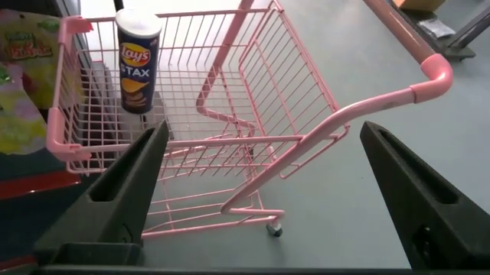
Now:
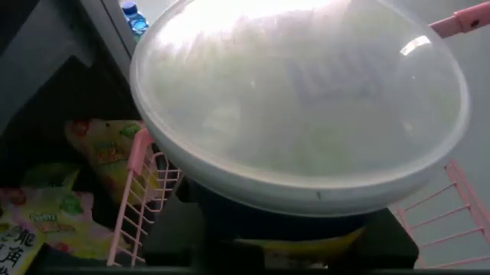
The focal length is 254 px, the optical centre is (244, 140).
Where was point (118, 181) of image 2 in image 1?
[36, 79]
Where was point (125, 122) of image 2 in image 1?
[43, 17]
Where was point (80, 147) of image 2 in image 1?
out of view
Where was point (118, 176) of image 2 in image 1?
[36, 75]
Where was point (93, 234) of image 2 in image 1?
[21, 113]
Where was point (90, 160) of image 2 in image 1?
[0, 54]
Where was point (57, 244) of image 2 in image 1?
out of view
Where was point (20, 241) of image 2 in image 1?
out of view
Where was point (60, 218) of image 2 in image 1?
out of view
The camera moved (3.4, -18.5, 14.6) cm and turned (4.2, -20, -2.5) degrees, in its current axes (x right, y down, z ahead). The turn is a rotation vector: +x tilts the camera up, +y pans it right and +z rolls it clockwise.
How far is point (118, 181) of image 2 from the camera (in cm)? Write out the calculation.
Same point in image 1: (36, 79)
Lens distortion: small
Without the rotation = (36, 79) rotated by (-4.2, 20, 2.5) degrees = (158, 102)
Parallax in y = 102 − 181 = -79 px
Pixels from centre = 102 − 140 = -38 px
Depth = (focal length × move down − pixels from centre × move ahead) / parallax = (254 × (-18.5) − (-38) × 14.6) / (-79) = (-4699 − (-554.8)) / (-79) = -4144.2 / (-79) = 52.5 cm
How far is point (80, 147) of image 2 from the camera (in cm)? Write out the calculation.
Same point in image 1: out of view, so can't triangulate
Estimated depth ≈ 49.8 cm
